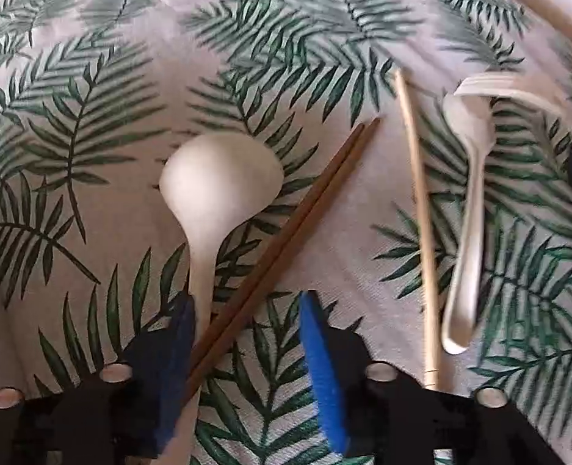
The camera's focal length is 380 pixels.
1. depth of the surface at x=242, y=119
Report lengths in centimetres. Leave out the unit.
18.9
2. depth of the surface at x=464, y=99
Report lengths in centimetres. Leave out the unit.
17.9
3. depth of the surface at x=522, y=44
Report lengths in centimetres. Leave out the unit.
23.4
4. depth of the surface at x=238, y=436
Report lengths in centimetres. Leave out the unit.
12.5
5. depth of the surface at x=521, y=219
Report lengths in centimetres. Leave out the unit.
16.5
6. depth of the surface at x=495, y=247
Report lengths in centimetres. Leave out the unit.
15.9
